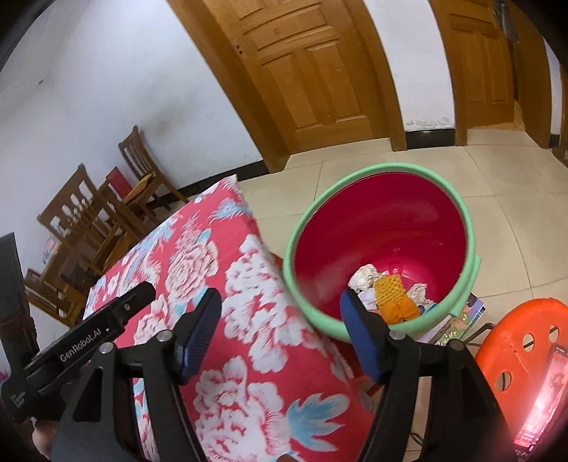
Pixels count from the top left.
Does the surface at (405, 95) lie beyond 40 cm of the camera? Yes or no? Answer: yes
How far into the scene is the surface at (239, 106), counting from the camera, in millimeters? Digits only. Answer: 1210
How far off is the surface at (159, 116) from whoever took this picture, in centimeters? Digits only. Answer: 135.6
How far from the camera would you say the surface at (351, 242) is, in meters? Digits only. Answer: 0.390
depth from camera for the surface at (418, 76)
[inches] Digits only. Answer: 29.7
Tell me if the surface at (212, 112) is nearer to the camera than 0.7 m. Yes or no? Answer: no
